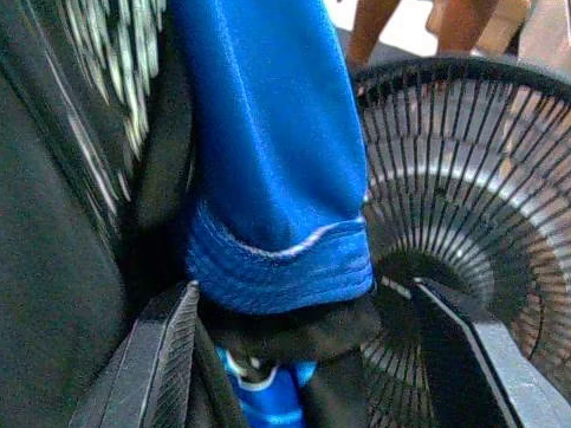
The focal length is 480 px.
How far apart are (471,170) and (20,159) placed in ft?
0.923

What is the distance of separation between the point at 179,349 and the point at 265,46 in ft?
0.228

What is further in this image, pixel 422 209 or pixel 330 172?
pixel 422 209

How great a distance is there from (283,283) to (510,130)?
22.4 centimetres

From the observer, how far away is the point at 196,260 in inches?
4.69

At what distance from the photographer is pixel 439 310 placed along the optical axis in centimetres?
10.0

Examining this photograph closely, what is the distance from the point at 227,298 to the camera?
4.83 inches

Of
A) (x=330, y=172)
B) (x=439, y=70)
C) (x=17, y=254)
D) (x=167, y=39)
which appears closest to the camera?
(x=17, y=254)

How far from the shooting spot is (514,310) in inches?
12.75

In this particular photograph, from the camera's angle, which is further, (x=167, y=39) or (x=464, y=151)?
(x=464, y=151)

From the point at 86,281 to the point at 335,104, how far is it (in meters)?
0.074

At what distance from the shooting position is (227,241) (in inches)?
4.60

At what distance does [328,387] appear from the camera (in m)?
0.147

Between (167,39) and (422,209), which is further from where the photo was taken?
(422,209)

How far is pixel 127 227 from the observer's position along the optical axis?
0.346ft

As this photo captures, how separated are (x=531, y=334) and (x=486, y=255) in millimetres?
60

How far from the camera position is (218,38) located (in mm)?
100

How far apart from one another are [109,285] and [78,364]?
0.059ft

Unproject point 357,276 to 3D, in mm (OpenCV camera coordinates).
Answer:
(21, 19, 144)

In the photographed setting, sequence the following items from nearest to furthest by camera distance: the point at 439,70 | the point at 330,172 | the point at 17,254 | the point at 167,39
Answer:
1. the point at 17,254
2. the point at 167,39
3. the point at 330,172
4. the point at 439,70

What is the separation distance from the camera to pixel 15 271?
77 millimetres

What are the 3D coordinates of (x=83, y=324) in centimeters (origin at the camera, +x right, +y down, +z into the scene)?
(-3.8, 2.1, 8.6)

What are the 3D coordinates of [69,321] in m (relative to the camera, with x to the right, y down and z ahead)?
(-0.040, 0.020, 0.084)
